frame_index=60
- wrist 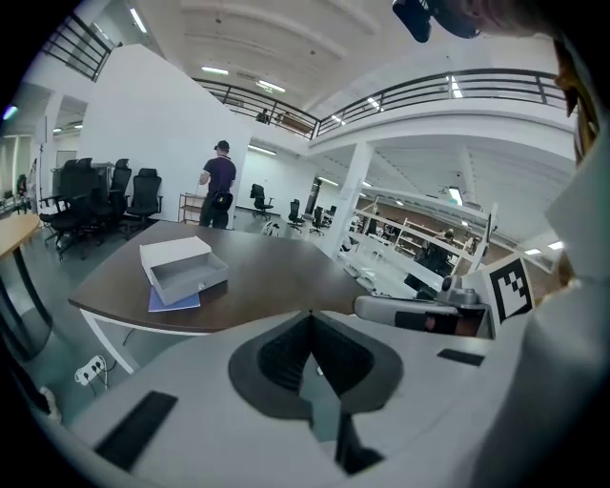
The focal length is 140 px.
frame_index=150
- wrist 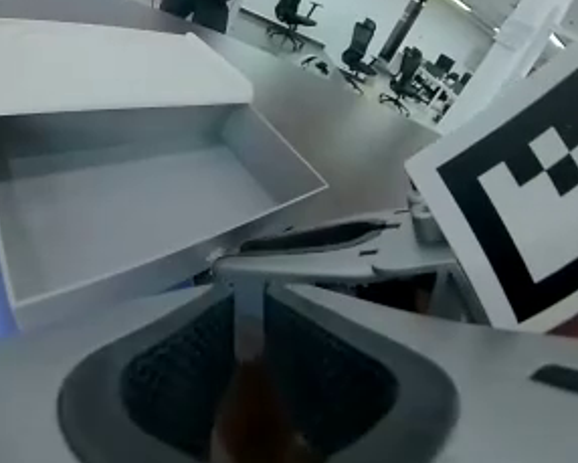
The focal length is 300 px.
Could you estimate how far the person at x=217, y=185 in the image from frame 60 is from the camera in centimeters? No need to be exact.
around 182 cm
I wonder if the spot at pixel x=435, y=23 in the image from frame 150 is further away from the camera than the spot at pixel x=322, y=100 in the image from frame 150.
yes
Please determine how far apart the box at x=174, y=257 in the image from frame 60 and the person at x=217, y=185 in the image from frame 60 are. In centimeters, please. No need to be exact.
around 185 cm
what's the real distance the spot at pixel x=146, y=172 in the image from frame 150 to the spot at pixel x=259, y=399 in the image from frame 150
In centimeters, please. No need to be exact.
around 20 cm
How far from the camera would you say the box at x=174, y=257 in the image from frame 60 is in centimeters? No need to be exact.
around 40 cm
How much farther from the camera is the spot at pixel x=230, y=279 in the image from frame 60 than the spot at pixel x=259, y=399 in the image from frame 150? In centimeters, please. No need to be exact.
32 cm
